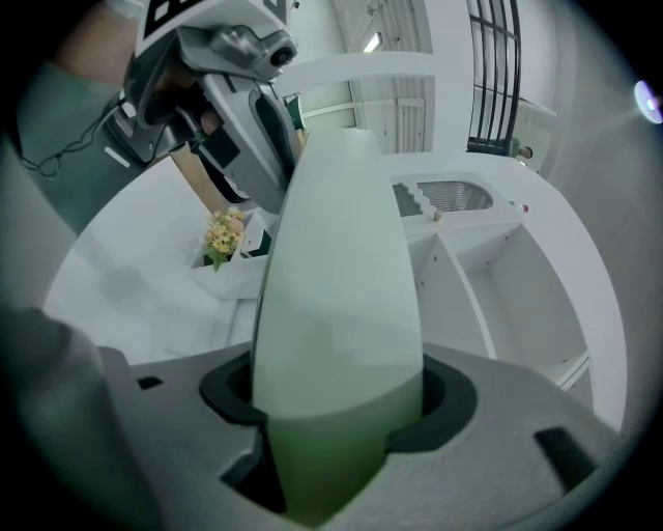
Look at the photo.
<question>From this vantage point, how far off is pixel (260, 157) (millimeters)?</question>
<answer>Close to 74 millimeters.</answer>
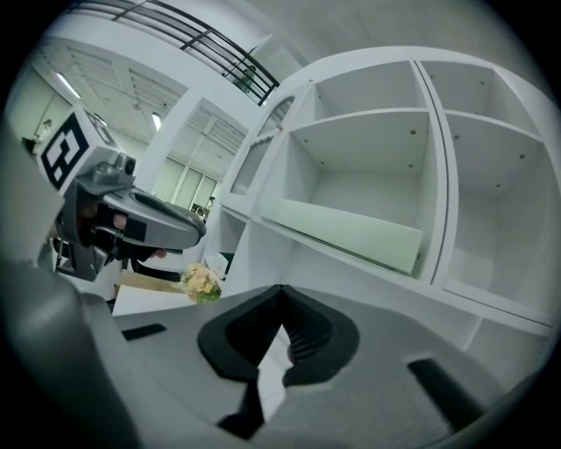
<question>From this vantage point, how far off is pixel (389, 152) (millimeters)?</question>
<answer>Close to 285 millimeters.</answer>
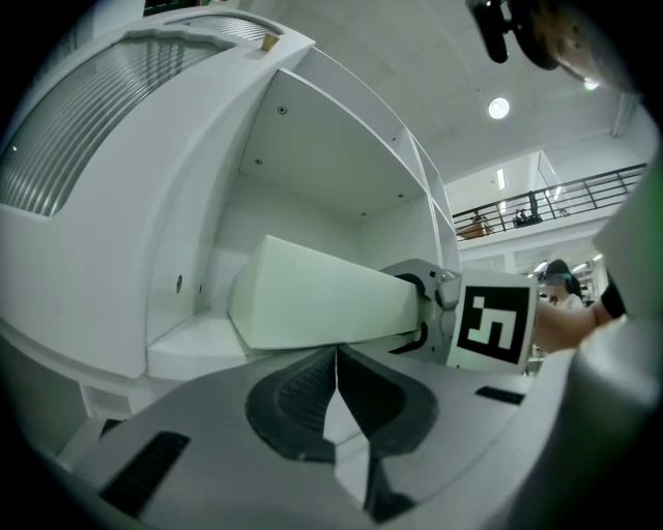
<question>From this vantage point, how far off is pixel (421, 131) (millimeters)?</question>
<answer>Close to 2355 millimeters.</answer>
